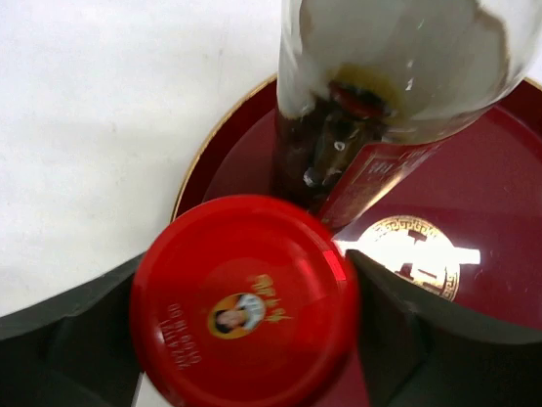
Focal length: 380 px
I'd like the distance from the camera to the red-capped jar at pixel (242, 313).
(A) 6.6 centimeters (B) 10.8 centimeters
B
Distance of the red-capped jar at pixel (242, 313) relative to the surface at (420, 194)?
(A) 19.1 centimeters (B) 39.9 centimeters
A
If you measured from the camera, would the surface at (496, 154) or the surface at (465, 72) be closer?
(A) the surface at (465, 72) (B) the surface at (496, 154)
A
